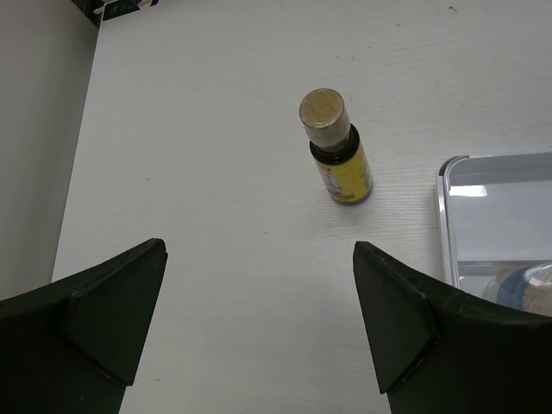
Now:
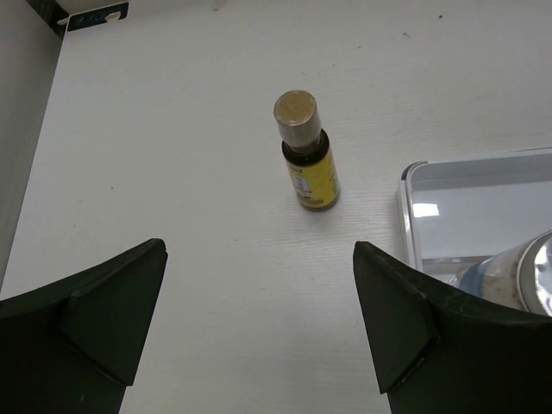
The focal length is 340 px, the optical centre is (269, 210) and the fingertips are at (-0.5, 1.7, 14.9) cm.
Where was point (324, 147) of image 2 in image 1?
[354, 144]
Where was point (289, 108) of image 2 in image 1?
[314, 108]
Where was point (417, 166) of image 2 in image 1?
[456, 161]
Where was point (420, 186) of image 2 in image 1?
[460, 181]
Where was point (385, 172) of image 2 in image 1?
[423, 163]
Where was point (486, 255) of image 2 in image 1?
[537, 260]
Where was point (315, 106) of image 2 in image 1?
[342, 105]
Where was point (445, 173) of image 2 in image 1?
[489, 167]
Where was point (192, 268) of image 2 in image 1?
[222, 260]
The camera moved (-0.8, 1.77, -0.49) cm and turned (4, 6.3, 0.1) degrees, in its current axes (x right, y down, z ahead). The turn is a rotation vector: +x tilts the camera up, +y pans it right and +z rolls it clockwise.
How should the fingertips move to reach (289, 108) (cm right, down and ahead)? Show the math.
Same point in image 1: (314, 108)
Lens distortion: small
With the camera's turn undone = (314, 108) rotated by (-4, -6.3, -0.1) degrees = (276, 134)
Parallax in y = 134 − 108 = 26 px
Pixels from centre = 134 − 210 = -76 px
Depth = (focal length × move down − pixels from centre × move ahead) / parallax = (340 × 1.77 − (-76) × (-0.49)) / 26 = (601.8 − 37.24) / 26 = 564.56 / 26 = 21.7 cm
Right of the camera = (x − centre x) × depth / focal length = (289 − 269) × 21.7 / 340 = 1.3 cm
Down from the camera = (y − centre y) × depth / focal length = (108 − 210) × 21.7 / 340 = -6.5 cm
Offset = (right, down, depth) − fingertips = (1.3, -6.5, 21.7) − (-0.5, 1.7, 14.9) = (1.8, -8.2, 6.8) cm
If I closed now, would that point be between the fingertips? no
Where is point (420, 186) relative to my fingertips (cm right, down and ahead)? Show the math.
Same point in image 1: (460, 181)
Lens distortion: small
With the camera's turn undone = (460, 181) rotated by (-4, -6.3, -0.1) degrees = (413, 205)
Parallax in y = 205 − 186 = 19 px
Pixels from centre = 205 − 210 = -5 px
Depth = (focal length × move down − pixels from centre × move ahead) / parallax = (340 × 1.77 − (-5) × (-0.49)) / 19 = (601.8 − 2.45) / 19 = 599.35 / 19 = 31.5 cm
Right of the camera = (x − centre x) × depth / focal length = (420 − 269) × 31.5 / 340 = 14.0 cm
Down from the camera = (y − centre y) × depth / focal length = (186 − 210) × 31.5 / 340 = -2.2 cm
Offset = (right, down, depth) − fingertips = (14.0, -2.2, 31.5) − (-0.5, 1.7, 14.9) = (14.5, -3.9, 16.6) cm
If I closed now, would that point be between the fingertips? no
